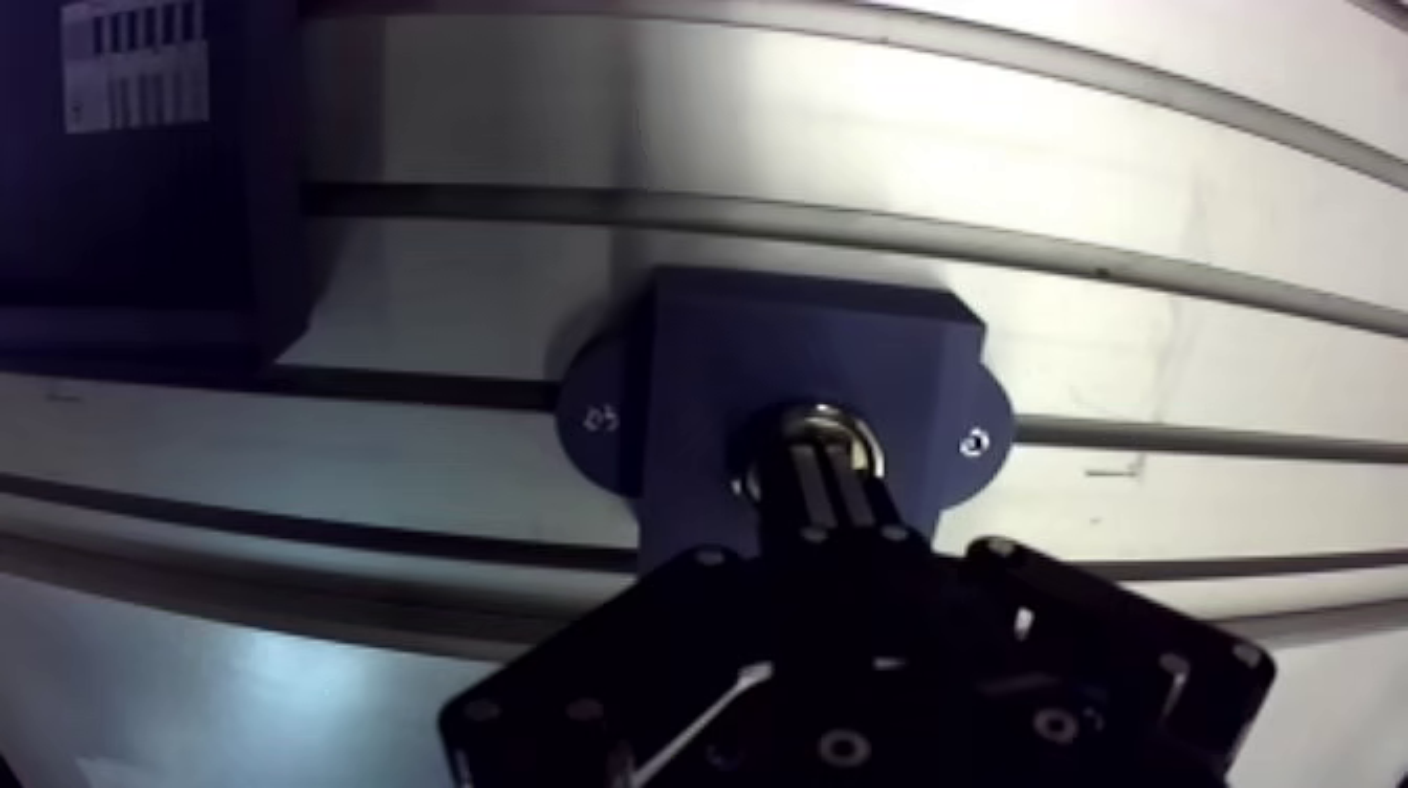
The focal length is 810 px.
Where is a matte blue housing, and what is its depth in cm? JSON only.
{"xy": [702, 361], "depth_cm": 17.3}
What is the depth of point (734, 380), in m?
0.175
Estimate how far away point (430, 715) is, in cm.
24.0
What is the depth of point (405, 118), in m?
0.174
